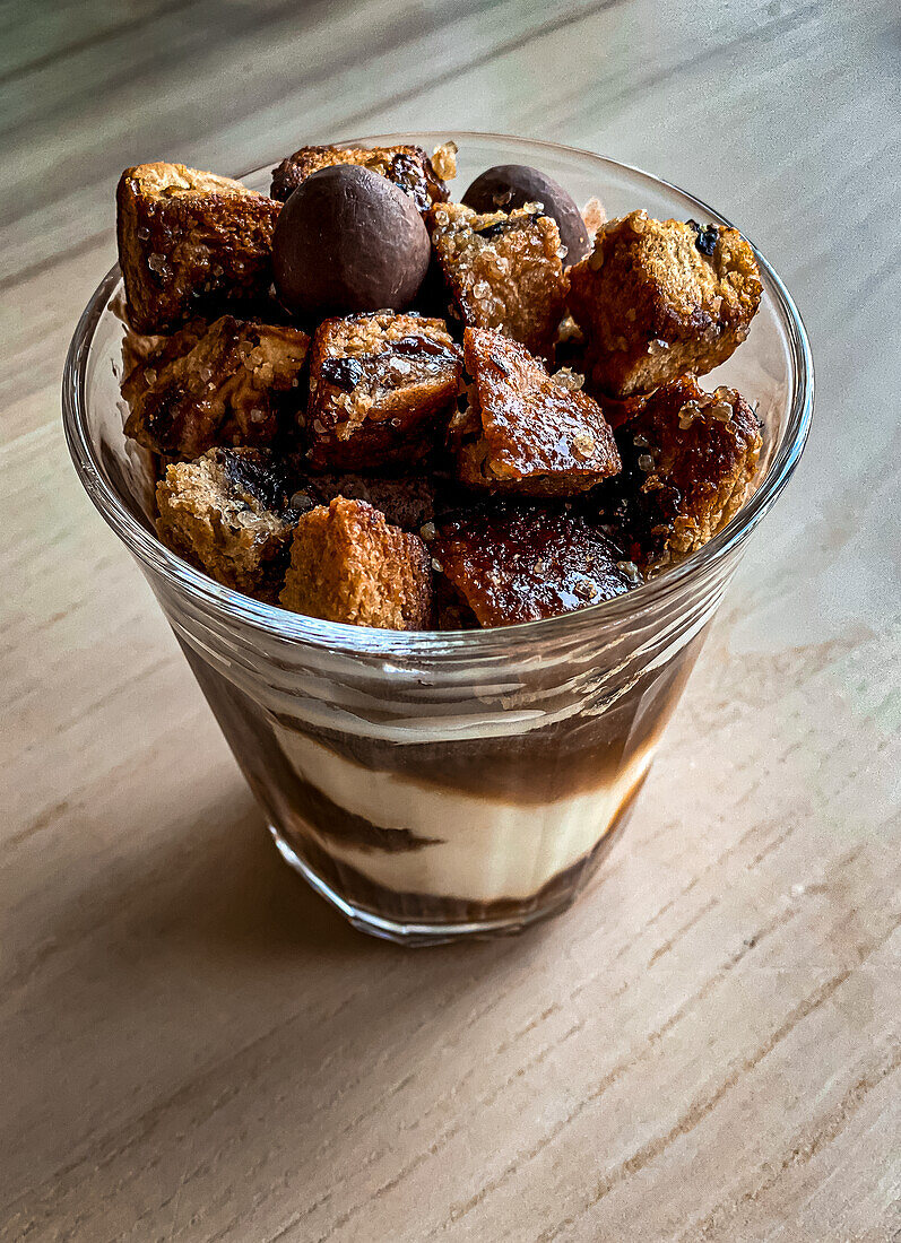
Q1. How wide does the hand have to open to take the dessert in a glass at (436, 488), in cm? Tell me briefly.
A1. My estimate is 8.2 cm.

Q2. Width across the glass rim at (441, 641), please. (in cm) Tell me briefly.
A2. Around 7.8 cm, I'd say.

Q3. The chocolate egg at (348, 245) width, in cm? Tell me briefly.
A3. My estimate is 1.8 cm.

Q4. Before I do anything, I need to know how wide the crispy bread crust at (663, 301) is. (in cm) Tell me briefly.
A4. Around 2.3 cm, I'd say.

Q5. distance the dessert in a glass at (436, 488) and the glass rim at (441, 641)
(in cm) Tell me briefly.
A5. roughly 2.9 cm

